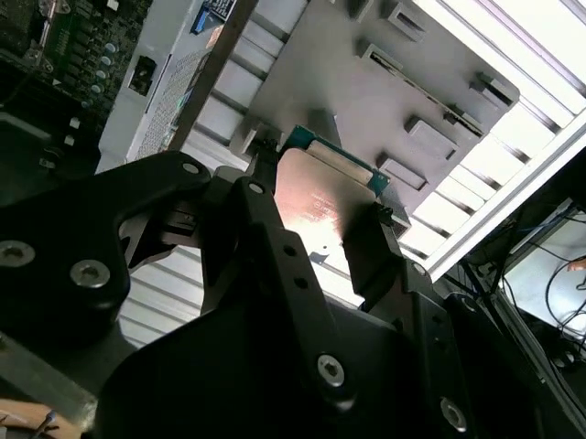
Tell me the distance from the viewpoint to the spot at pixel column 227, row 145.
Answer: 38.7 cm
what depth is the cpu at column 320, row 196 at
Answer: 14.7 cm
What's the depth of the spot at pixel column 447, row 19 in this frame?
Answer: 32.0 cm
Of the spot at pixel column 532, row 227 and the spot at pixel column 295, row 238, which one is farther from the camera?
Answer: the spot at pixel column 532, row 227
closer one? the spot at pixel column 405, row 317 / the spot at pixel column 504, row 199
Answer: the spot at pixel column 405, row 317
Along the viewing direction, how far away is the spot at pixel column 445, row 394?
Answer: 7.0 cm
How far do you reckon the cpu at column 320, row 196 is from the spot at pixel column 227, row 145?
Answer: 26.2 cm
